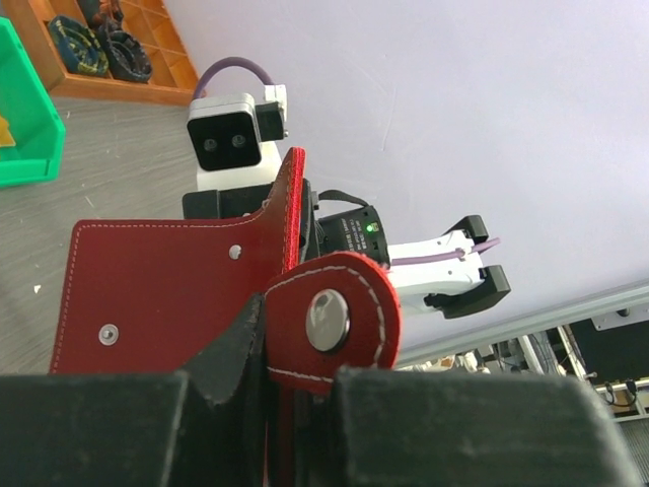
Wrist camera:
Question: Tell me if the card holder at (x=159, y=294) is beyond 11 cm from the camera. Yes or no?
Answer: Yes.

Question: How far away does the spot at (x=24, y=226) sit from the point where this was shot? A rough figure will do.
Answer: ~47 cm.

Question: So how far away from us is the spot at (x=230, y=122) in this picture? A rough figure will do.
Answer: ~26 cm.

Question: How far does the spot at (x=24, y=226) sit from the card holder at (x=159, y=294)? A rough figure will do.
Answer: ~40 cm.

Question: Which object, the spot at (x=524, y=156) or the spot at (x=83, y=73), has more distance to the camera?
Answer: The spot at (x=524, y=156).

